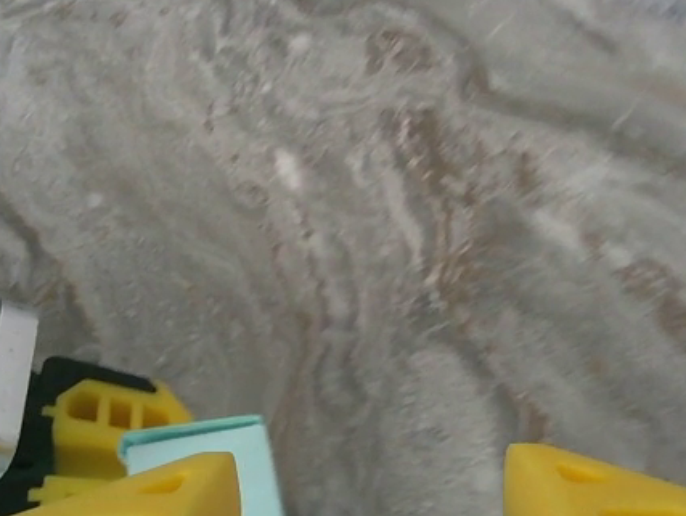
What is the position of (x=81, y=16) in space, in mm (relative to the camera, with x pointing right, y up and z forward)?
(-194, 179, 463)

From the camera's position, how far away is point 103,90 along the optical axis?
0.419 m

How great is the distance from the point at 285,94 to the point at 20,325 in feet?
0.930

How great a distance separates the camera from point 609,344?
295mm

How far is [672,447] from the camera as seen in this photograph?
26.9 centimetres

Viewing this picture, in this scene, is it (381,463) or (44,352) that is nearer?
(381,463)

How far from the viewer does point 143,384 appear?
0.224m

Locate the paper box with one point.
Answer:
(249, 497)

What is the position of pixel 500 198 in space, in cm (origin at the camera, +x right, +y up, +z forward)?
(8.8, 3.3, 34.5)

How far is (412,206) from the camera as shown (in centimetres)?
34.8

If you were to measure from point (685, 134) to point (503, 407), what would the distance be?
20.3 centimetres

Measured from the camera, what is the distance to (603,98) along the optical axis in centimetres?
37.8

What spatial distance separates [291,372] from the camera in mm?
304

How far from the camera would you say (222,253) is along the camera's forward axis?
0.343 metres

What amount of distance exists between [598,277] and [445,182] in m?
0.097

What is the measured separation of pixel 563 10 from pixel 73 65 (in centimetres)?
34.2

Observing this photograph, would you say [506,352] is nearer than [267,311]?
Yes
